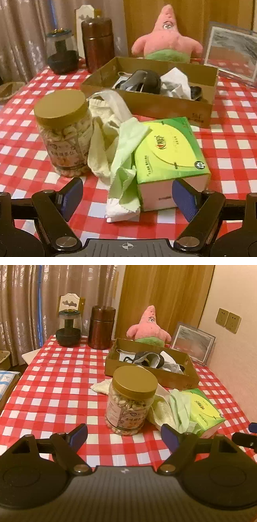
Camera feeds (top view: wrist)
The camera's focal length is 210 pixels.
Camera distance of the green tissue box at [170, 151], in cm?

28.7 centimetres

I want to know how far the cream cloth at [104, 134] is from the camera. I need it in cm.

40.3 centimetres

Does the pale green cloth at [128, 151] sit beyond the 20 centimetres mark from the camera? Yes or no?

yes

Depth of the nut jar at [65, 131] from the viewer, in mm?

318 millimetres

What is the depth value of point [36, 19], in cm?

154.9 centimetres

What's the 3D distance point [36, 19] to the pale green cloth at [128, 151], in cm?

180.1 centimetres

